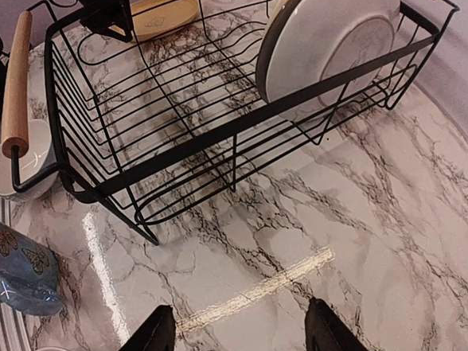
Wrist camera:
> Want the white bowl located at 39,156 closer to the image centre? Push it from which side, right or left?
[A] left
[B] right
[A]
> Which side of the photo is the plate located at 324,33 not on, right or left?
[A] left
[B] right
[A]
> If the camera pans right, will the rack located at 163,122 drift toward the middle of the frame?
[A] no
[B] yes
[A]
